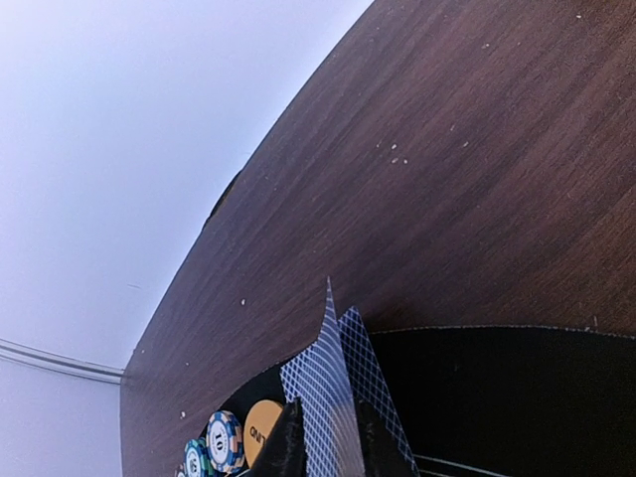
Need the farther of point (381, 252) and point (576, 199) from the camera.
Point (381, 252) is the more distant one.
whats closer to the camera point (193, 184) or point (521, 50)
It looks like point (521, 50) is nearer.
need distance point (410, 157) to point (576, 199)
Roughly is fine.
approx 78 mm
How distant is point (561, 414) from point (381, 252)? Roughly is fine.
~97 mm
